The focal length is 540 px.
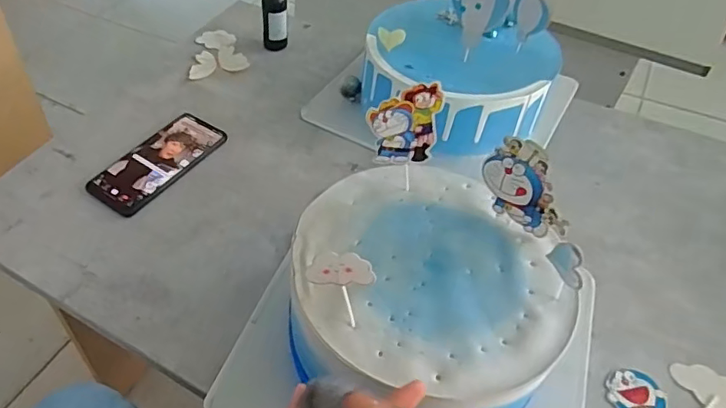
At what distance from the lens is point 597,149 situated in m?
0.665

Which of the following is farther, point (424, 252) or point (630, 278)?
point (630, 278)

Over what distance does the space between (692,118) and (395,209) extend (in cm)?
130.6

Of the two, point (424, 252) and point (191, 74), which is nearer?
point (424, 252)

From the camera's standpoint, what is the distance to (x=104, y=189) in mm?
543

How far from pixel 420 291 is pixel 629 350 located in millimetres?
216

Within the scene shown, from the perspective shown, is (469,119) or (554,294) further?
(469,119)

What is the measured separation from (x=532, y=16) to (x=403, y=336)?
402 mm

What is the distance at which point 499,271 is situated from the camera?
15.94 inches

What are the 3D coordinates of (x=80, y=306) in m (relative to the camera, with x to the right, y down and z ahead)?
(-0.253, 0.092, 0.456)

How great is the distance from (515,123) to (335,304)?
334 millimetres

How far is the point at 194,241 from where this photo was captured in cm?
52.5

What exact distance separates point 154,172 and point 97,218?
0.255ft

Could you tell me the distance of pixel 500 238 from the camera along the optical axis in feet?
1.392

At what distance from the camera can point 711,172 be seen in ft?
2.132

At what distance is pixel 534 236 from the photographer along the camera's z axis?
0.426 metres

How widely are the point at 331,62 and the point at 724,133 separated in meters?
1.112

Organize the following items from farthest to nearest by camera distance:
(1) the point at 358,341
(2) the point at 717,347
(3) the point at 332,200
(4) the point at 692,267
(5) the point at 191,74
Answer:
1. (5) the point at 191,74
2. (4) the point at 692,267
3. (2) the point at 717,347
4. (3) the point at 332,200
5. (1) the point at 358,341

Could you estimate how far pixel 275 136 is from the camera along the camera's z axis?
25.25 inches

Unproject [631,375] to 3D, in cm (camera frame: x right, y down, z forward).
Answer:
(21.0, 13.7, 47.7)

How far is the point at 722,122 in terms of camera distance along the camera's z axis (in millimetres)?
1447

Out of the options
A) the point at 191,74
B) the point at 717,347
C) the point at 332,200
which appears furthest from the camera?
the point at 191,74

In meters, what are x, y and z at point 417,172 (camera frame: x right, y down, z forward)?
(0.043, -0.026, 0.464)
